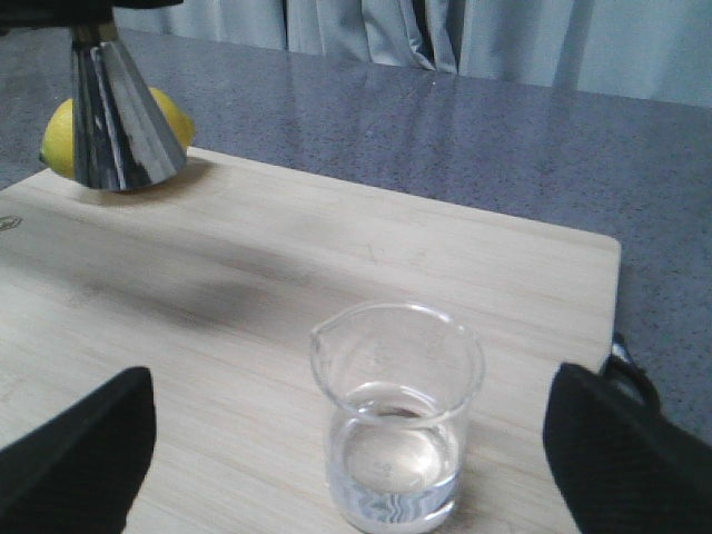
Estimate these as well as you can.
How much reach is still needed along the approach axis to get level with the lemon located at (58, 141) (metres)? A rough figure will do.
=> 0.23 metres
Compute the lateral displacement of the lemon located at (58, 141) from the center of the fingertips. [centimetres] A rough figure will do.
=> Left by 17 centimetres
